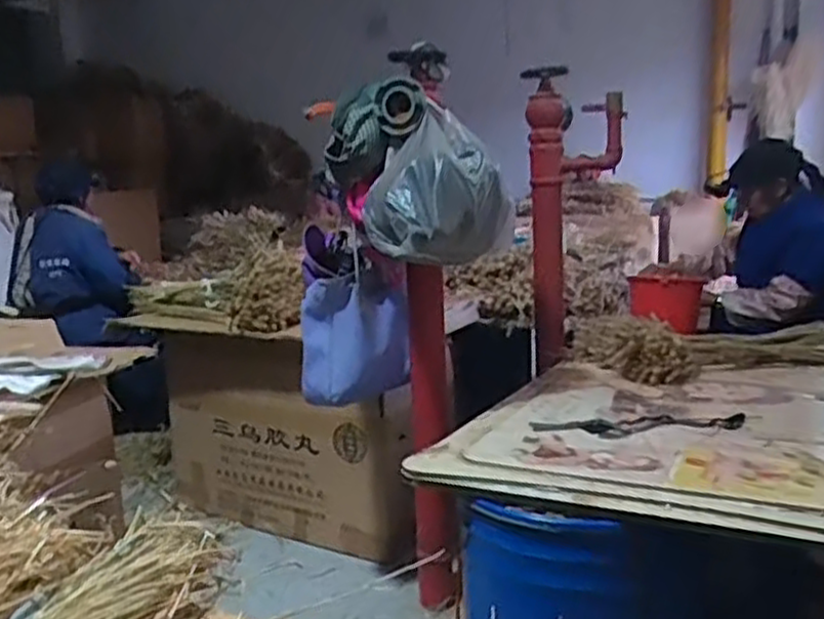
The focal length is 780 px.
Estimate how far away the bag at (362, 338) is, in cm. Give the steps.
Endpoints: (353, 273), (353, 403)
Real span ~ 27.3 cm
Apparent span = 403 - 273 = 130 px
Distance = focal length * real span / apparent span = 780 * 27.3 / 130 = 163.8 cm
